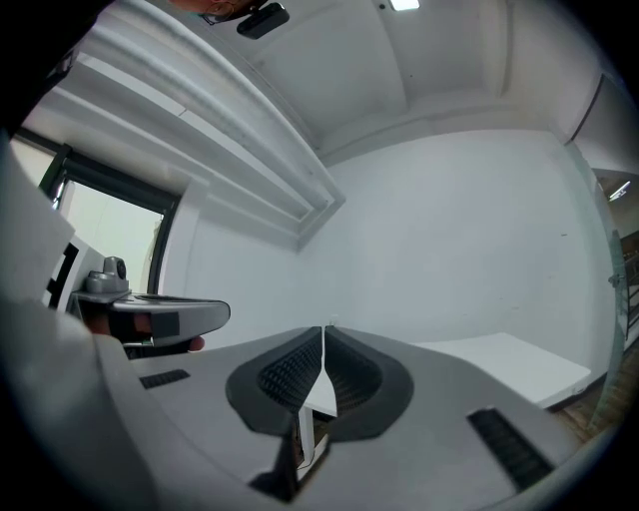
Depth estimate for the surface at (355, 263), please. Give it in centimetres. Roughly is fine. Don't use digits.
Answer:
One hundred fourteen centimetres.
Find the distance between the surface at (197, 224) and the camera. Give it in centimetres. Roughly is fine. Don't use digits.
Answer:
Sixty-eight centimetres.
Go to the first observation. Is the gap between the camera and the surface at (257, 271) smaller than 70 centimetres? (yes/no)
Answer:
No.
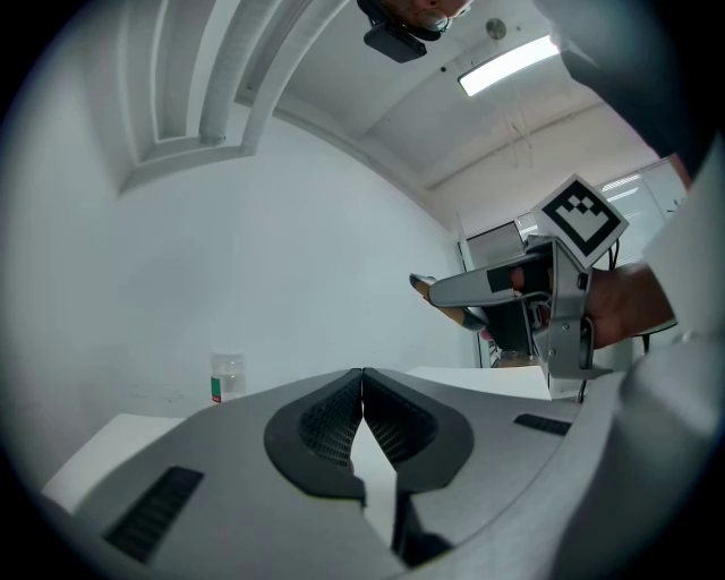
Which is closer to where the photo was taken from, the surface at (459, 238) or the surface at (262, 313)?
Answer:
The surface at (262, 313).
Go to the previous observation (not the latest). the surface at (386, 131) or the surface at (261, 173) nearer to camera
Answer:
The surface at (261, 173).
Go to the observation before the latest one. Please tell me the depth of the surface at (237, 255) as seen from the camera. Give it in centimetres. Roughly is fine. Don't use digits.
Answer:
Ninety-one centimetres.
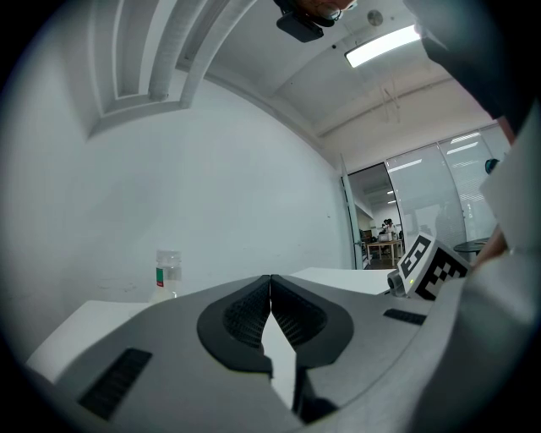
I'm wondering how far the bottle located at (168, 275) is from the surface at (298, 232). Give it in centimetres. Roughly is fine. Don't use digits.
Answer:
One hundred nine centimetres.
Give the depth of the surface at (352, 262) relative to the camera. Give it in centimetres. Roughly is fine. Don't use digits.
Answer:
Two hundred eight centimetres.
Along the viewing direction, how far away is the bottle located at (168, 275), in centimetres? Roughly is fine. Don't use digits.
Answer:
Fifteen centimetres.
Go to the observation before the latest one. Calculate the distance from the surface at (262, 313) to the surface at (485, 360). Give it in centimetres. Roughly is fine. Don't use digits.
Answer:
Two hundred seventy-four centimetres.
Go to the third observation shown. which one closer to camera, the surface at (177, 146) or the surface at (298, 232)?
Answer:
The surface at (177, 146).
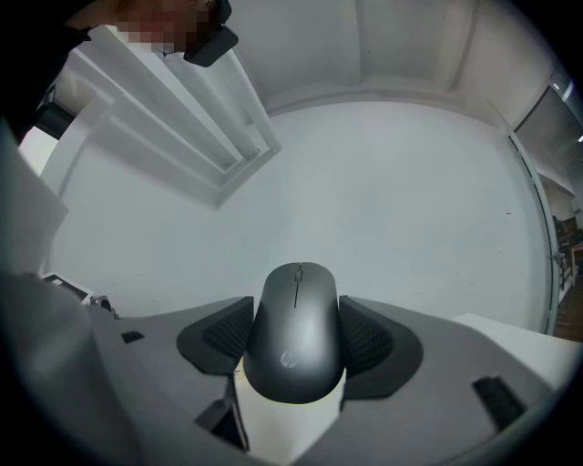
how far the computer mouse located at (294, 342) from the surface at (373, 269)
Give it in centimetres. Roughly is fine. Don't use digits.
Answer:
Sixty-eight centimetres.
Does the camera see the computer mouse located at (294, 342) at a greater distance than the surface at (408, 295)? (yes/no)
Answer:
No.
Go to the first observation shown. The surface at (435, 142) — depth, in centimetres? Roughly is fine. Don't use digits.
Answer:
Ninety-nine centimetres.
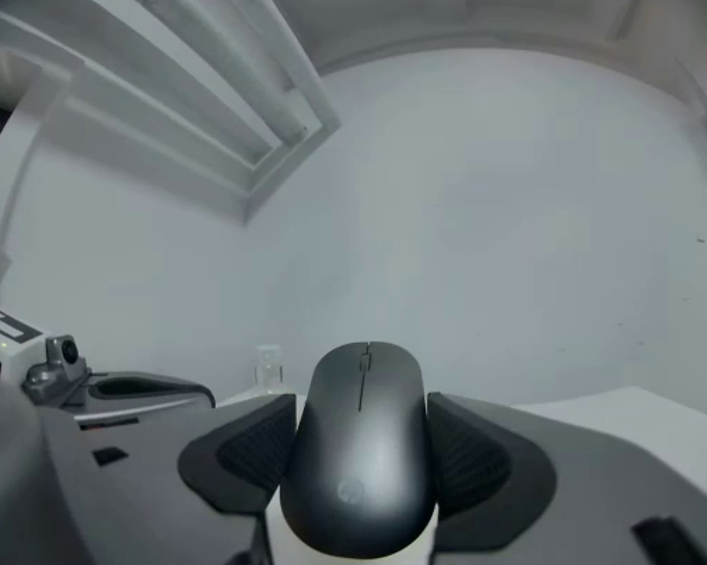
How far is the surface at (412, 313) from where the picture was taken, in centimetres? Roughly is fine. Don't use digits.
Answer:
Sixty-seven centimetres.
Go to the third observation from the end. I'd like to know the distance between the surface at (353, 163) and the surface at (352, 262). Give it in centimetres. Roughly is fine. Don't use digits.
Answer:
One hundred ninety-nine centimetres.
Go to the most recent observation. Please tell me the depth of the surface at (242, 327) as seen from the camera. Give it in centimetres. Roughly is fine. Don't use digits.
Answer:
Ninety-two centimetres.
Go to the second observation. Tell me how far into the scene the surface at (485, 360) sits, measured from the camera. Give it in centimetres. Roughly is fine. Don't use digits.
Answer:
Two hundred four centimetres.
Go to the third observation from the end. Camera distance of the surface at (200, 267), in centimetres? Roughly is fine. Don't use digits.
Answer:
Fifty-seven centimetres.
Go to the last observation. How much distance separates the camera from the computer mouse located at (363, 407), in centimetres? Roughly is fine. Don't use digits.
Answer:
Eight centimetres.
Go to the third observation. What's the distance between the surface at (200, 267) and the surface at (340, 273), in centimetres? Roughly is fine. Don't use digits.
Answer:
Seventy-nine centimetres.
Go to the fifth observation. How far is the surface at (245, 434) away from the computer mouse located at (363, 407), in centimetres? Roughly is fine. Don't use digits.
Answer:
Five centimetres.
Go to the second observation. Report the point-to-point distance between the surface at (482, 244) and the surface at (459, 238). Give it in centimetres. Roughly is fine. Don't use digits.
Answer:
Thirty-nine centimetres.
